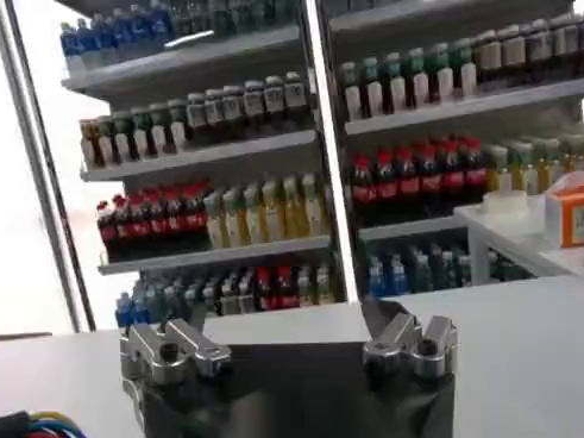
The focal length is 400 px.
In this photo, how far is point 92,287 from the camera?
7.245 ft

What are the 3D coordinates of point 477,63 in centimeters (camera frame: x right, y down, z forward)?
(59.0, -49.3, 128.1)

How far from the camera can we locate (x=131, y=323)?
58.83 inches

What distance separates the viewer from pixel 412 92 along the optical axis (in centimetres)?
131.1

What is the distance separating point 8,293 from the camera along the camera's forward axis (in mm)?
2313

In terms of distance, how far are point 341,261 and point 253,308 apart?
0.39m

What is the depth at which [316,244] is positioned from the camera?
1356 millimetres

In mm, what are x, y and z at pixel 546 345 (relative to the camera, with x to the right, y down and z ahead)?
(271, 135, 426)

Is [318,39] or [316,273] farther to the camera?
[316,273]

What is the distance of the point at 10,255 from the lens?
2.26 metres

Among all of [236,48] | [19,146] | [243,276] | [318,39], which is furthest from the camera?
[19,146]

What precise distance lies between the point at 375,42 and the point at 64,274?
6.597 feet

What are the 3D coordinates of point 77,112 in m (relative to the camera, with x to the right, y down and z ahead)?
(-1.152, -0.572, 2.071)

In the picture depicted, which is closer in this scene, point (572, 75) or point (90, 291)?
point (572, 75)

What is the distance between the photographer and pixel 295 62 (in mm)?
1554

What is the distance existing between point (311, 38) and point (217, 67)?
1.601 feet

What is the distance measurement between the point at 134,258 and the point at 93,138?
477 millimetres

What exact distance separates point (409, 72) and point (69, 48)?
4.020 ft

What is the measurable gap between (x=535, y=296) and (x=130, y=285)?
2075 millimetres

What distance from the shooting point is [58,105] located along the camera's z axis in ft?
6.82

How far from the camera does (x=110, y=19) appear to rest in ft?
4.57

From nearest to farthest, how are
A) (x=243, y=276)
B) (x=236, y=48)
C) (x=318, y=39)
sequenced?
(x=318, y=39)
(x=236, y=48)
(x=243, y=276)

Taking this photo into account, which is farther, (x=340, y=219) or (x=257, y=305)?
(x=257, y=305)
